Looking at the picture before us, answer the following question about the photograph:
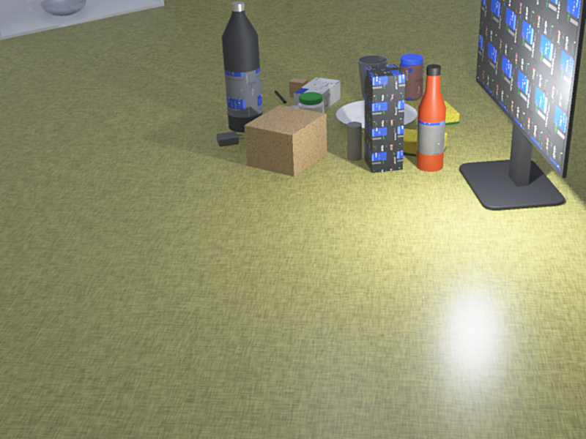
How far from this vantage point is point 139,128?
2.195 meters

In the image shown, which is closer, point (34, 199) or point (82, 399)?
point (82, 399)

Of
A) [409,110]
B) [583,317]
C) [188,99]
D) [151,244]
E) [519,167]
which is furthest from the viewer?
[188,99]

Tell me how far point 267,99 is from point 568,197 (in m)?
0.905

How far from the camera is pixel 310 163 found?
195.5 centimetres

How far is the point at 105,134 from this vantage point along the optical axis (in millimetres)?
2165

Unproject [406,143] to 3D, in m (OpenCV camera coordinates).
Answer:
(0.258, -0.173, 1.969)

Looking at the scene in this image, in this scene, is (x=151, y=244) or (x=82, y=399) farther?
(x=151, y=244)

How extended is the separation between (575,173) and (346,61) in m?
0.950

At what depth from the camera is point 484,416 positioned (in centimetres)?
119.3

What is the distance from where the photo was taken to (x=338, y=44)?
277.9 centimetres

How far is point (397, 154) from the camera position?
1895mm

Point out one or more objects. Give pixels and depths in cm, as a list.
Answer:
- monitor [529,94]: 165.0 cm
- cylinder [354,141]: 194.5 cm

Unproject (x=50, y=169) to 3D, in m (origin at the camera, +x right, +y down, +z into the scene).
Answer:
(-0.560, -0.116, 1.990)

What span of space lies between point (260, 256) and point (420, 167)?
494mm

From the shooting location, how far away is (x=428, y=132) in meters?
1.859

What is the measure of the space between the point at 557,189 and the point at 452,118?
16.82 inches

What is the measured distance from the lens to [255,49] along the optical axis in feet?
6.772
